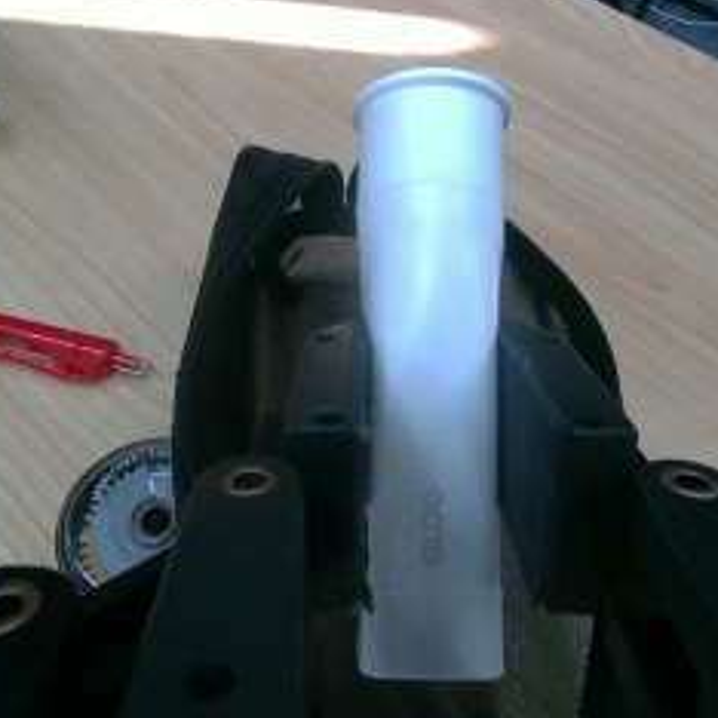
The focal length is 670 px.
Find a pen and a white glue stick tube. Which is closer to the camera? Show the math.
Pen: pixel (75, 357), depth ≈ 20.8 cm
White glue stick tube: pixel (431, 111), depth ≈ 11.3 cm
Compare the depths: 11.3 < 20.8
Closer: white glue stick tube
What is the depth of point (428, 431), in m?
0.098
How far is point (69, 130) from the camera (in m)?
0.285
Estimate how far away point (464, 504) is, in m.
0.097
